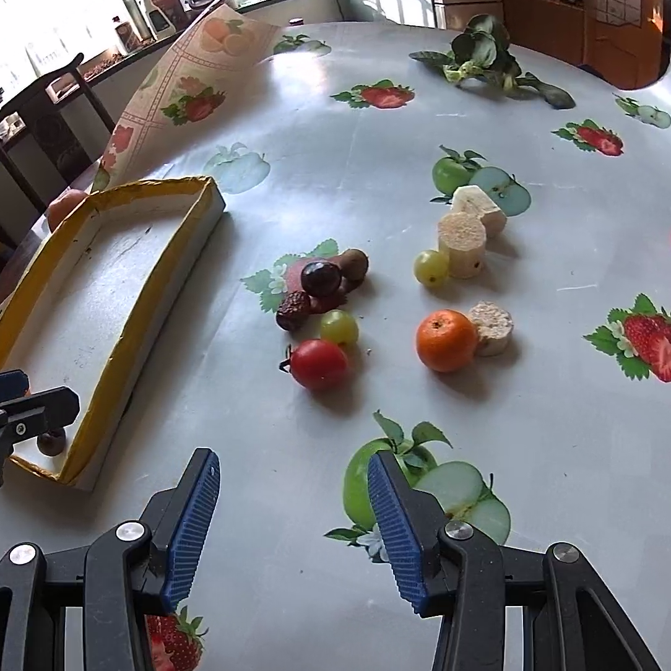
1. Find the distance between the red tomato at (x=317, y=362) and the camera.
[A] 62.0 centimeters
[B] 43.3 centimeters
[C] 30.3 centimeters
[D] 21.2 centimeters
[D] 21.2 centimeters
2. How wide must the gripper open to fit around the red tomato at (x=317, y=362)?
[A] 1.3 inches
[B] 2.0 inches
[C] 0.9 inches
[A] 1.3 inches
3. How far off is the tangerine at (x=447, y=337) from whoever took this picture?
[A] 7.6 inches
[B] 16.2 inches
[A] 7.6 inches
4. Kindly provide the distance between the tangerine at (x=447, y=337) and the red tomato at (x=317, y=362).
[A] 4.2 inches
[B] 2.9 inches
[B] 2.9 inches
